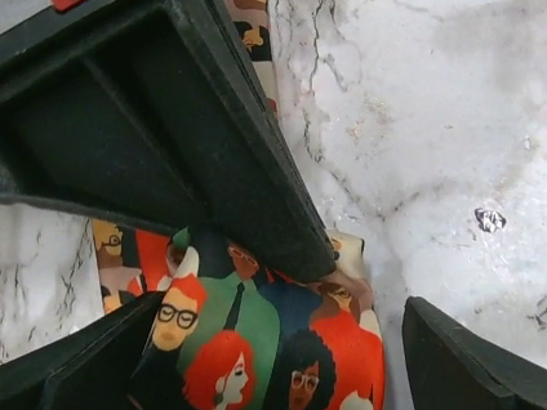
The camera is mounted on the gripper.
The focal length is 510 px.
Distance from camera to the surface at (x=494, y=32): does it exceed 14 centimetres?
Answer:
yep
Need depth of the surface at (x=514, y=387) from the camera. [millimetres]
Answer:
approx. 75 millimetres
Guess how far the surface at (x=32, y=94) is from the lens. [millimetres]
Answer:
approx. 118 millimetres
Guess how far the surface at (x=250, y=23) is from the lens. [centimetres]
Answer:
approx. 18.8 centimetres
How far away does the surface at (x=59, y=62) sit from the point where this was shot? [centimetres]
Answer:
approx. 10.7 centimetres
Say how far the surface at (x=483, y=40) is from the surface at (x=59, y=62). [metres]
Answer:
approx. 0.138 metres
